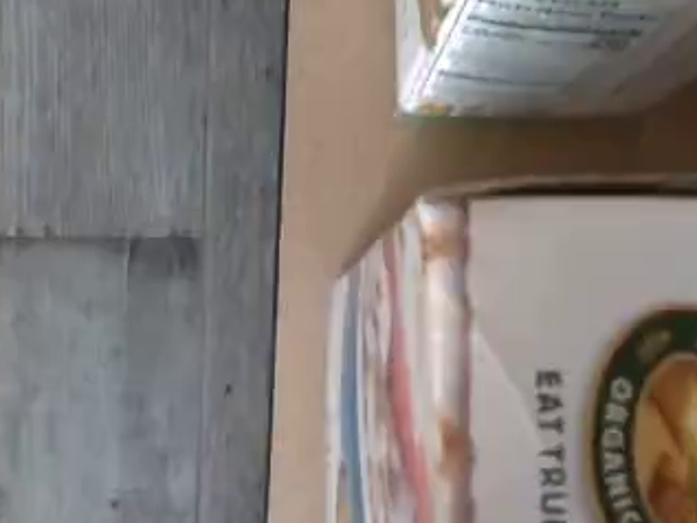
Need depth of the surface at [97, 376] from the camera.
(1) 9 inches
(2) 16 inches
2
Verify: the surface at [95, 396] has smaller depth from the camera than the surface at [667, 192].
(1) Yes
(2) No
2
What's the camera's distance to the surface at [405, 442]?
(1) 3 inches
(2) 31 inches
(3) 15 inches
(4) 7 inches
4
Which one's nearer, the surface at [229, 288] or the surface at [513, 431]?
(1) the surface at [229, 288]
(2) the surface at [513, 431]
2
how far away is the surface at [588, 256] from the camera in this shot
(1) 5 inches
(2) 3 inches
1
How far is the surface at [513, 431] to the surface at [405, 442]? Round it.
2 inches
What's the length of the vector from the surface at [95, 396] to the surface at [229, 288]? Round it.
2 inches
